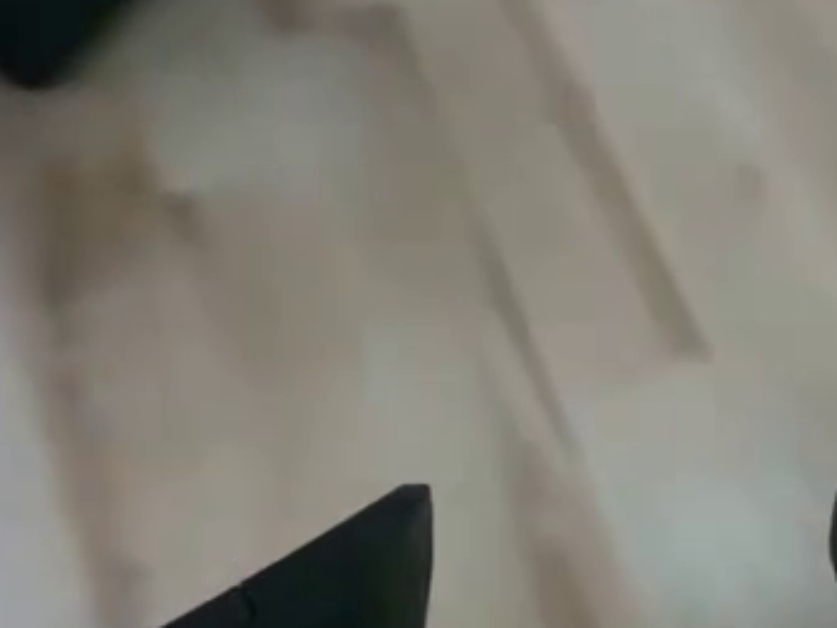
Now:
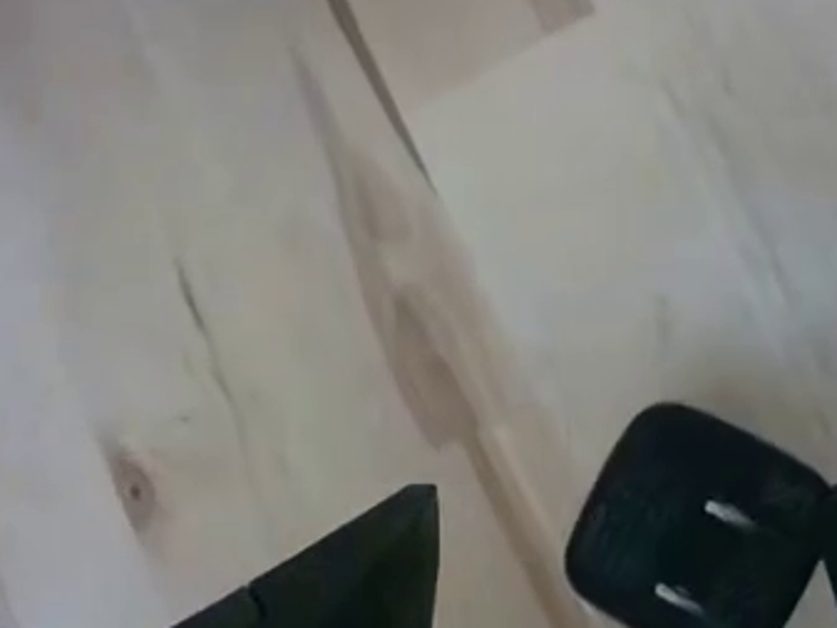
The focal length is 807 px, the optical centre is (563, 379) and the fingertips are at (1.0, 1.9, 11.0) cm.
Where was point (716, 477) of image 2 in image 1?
out of view
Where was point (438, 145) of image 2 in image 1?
[587, 435]
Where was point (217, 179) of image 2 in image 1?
[407, 442]
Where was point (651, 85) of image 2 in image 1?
[750, 415]
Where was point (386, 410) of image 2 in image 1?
out of view
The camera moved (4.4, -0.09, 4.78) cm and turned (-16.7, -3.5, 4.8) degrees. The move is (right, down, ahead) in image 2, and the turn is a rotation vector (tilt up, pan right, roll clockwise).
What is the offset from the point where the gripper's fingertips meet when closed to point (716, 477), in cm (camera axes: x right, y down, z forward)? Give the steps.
Same point in image 1: out of view, so can't triangulate
Estimated depth ≈ 11.8 cm
Right of the camera = (x - centre x) · depth / focal length = (716 - 563) · 11.8 / 807 = 2.2 cm
Down from the camera = (y - centre y) · depth / focal length = (477 - 379) · 11.8 / 807 = 1.4 cm
From the fingertips = (right, down, depth) - fingertips = (2.2, 1.4, 11.8) - (1.0, 1.9, 11.0) = (1.2, -0.5, 0.8) cm
Would the fingertips close on that exact spot? maybe
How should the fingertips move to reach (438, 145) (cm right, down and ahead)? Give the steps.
Same point in image 1: (587, 435)
Lens distortion: small
Corrected for the turn = (587, 435) rotated by (16.7, 3.5, -4.8) degrees = (633, 192)
Parallax in x = 633 - 438 = 195 px
Pixels from centre = 633 - 563 = 70 px
Depth = (focal length · move right - pixels from centre · move ahead) / parallax = (807 · 4.4 - 70 · 4.78) / 195 = (3550.8 - 334.6) / 195 = 3216.2 / 195 = 16.5 cm
Right of the camera = (x - centre x) · depth / focal length = (438 - 563) · 16.5 / 807 = -2.6 cm
Down from the camera = (y - centre y) · depth / focal length = (145 - 379) · 16.5 / 807 = -4.8 cm
From the fingertips = (right, down, depth) - fingertips = (-2.6, -4.8, 16.5) - (1.0, 1.9, 11.0) = (-3.6, -6.7, 5.5) cm
Would the fingertips close on that exact spot? no
